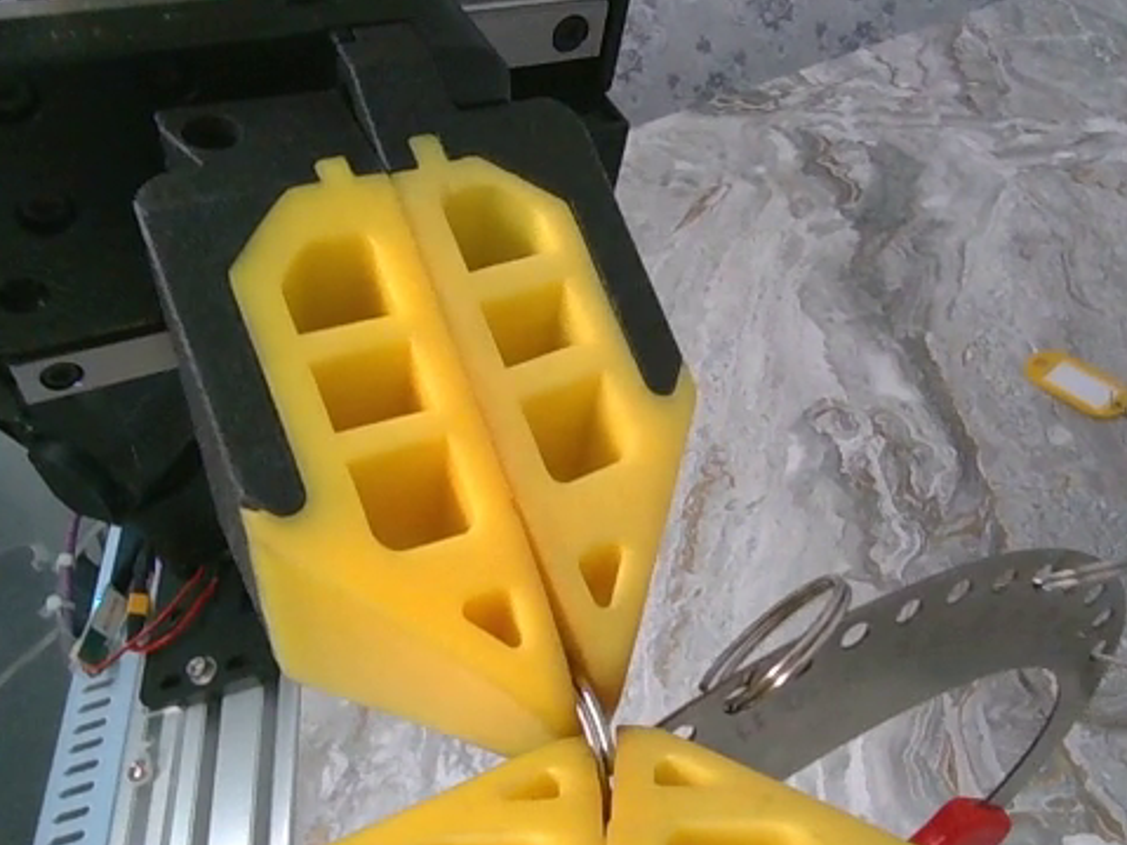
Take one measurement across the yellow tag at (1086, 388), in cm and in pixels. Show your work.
Actual size ~ 4.7 cm
Opposite edges: (1032, 358), (1126, 411)
Apparent size = sqrt((1126 - 1032)**2 + (411 - 358)**2) = 108 px
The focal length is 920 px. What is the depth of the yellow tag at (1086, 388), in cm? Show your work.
Distance = focal length * actual size / apparent size = 920 * 4.7 / 108 = 40.0 cm
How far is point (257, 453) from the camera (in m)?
0.09
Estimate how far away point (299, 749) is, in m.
0.41
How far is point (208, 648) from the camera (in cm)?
44.3
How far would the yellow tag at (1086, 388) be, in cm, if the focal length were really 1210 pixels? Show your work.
Distance = focal length * actual size / apparent size = 1210 * 4.7 / 108 = 52.7 cm
